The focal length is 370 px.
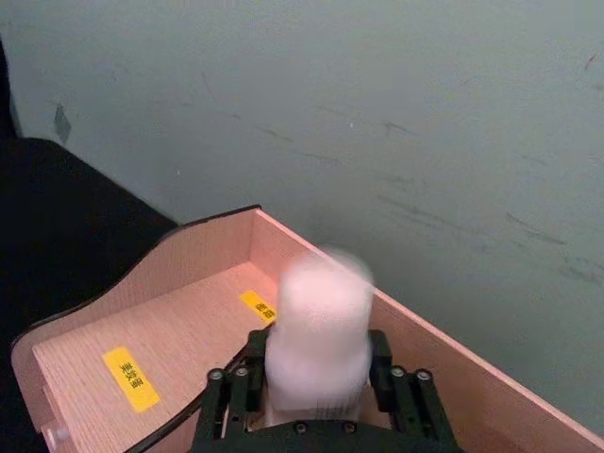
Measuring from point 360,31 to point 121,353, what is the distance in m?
0.28

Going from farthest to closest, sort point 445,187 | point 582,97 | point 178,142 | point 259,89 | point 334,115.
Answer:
1. point 178,142
2. point 259,89
3. point 334,115
4. point 445,187
5. point 582,97

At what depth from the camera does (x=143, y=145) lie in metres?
0.53

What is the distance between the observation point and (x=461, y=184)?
0.28m

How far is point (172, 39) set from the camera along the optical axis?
42.1 cm

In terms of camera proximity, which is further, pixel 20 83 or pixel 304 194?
pixel 20 83

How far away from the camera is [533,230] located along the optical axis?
255mm

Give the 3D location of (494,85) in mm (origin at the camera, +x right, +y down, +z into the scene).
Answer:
(127, -92, 241)

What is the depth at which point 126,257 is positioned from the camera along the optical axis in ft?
1.49

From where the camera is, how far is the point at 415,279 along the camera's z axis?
1.069 ft

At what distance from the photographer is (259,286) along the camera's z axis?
0.31m

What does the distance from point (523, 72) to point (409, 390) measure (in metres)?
0.21

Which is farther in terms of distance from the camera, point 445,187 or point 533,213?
point 445,187

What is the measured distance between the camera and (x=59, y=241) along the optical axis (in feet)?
1.50

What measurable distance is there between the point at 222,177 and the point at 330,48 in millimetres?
204

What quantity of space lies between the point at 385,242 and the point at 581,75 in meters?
0.18

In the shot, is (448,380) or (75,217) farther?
(75,217)

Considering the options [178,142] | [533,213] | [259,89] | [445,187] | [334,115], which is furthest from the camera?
[178,142]

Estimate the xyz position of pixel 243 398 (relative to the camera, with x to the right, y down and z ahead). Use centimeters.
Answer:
(-1.9, 5.9, 12.6)

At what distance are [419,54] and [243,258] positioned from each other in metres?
0.21

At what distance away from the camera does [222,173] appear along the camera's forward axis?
0.44m

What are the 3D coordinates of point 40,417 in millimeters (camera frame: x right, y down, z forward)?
(-181, 133, 257)

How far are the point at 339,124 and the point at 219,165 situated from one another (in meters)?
0.18
